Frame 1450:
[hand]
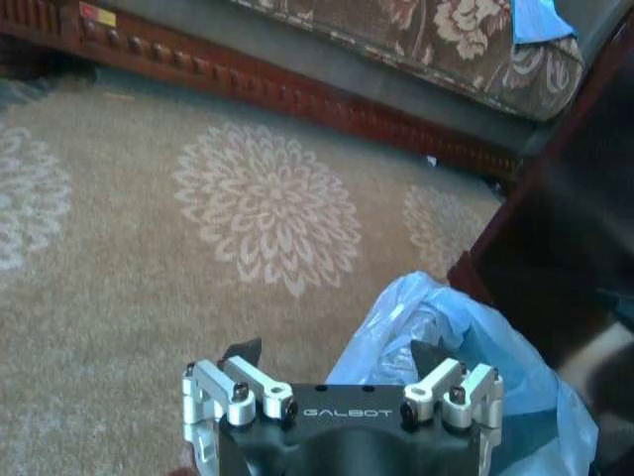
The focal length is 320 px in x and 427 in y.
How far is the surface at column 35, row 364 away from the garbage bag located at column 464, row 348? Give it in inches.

19.7 in

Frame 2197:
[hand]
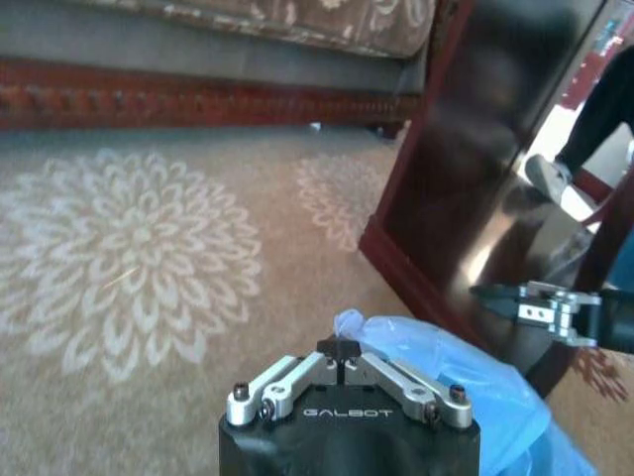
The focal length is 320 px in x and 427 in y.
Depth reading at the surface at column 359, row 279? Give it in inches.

28.9 in

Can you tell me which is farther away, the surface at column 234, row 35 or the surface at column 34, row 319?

the surface at column 234, row 35

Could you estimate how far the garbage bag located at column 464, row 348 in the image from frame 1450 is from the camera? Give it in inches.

12.5 in

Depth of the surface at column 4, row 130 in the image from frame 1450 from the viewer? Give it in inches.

22.1 in

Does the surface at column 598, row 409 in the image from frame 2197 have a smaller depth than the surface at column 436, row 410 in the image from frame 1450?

no

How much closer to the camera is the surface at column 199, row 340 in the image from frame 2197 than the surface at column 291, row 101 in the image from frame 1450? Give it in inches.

12.4 in

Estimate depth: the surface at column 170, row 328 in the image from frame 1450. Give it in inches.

19.1 in

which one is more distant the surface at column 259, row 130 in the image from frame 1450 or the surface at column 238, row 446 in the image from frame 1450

the surface at column 259, row 130 in the image from frame 1450

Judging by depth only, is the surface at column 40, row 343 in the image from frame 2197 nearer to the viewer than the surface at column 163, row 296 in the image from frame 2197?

yes

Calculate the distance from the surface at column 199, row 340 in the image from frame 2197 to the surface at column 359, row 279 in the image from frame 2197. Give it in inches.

14.4 in

